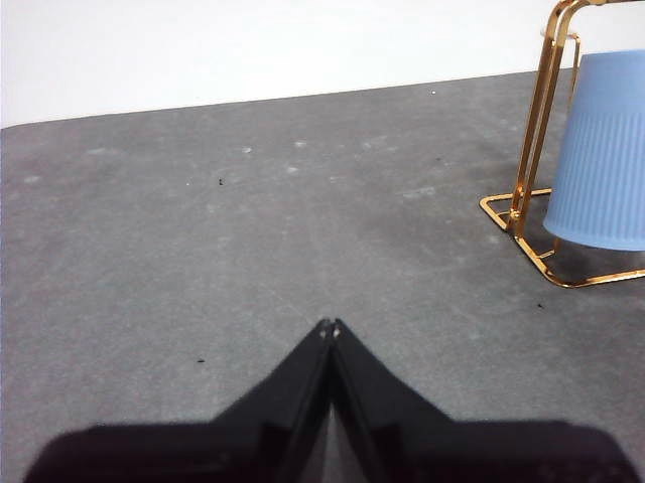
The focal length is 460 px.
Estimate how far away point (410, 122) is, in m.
0.58
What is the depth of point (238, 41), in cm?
65.0
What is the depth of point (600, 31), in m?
0.73
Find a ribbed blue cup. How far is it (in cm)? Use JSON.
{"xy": [597, 203], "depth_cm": 26.6}
